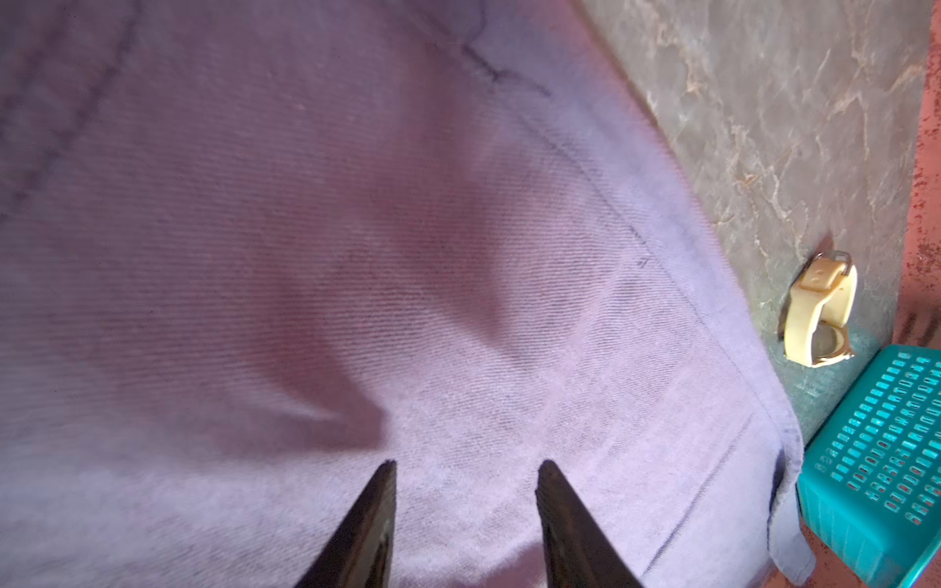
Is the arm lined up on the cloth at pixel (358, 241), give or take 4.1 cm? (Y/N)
N.
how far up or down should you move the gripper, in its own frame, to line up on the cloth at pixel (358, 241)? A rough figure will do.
Up 6 cm.
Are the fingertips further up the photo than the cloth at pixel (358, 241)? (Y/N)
N.
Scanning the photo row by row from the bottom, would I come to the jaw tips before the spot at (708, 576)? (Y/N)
N.
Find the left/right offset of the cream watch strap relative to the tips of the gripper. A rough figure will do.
Right 23 cm.
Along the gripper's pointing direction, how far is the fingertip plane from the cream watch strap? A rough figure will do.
13 cm.
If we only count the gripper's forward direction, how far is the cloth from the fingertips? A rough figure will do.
2 cm.
